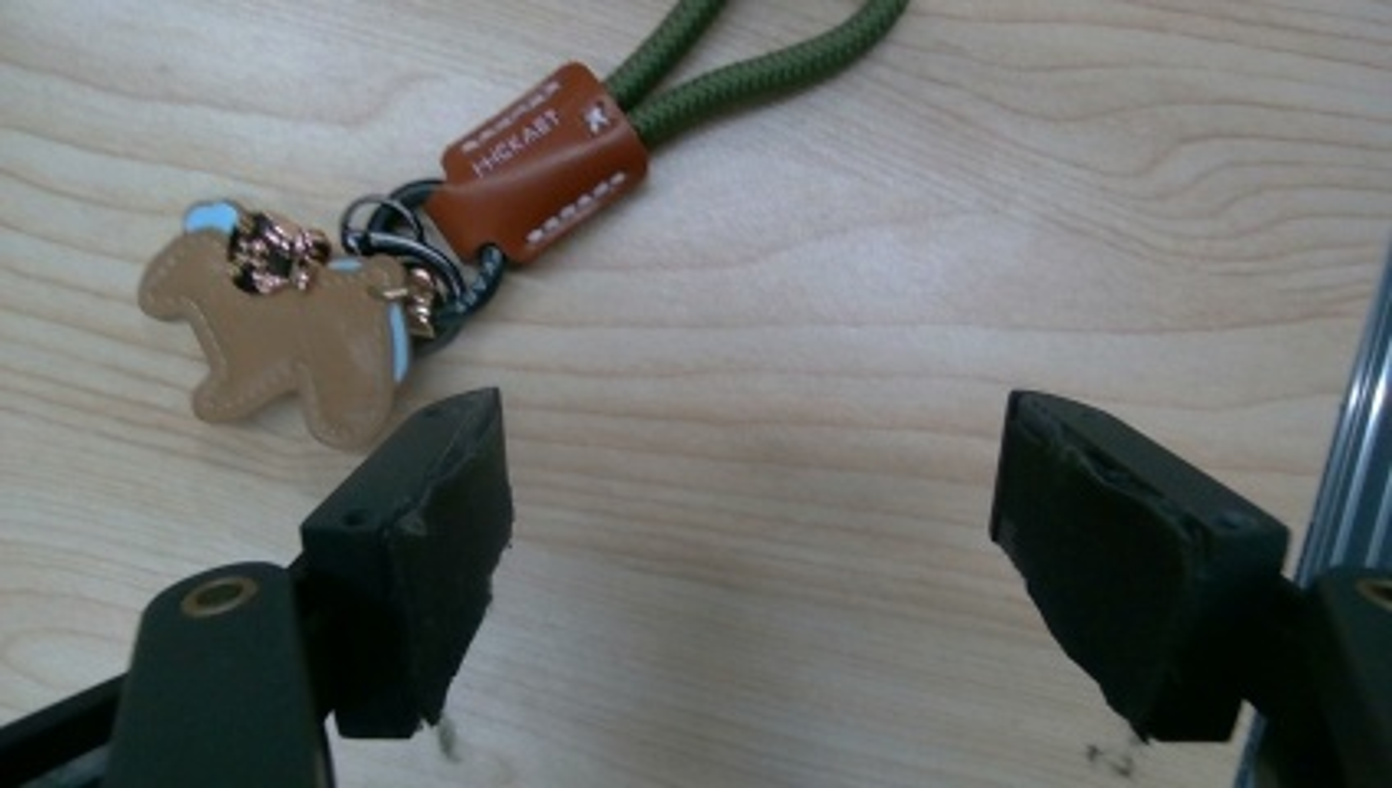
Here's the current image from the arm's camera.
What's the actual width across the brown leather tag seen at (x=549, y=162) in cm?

2.4 cm

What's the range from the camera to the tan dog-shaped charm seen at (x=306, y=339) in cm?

13.0 cm

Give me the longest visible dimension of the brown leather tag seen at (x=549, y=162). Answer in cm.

3.8 cm

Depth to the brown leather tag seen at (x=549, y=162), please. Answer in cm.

12.7 cm

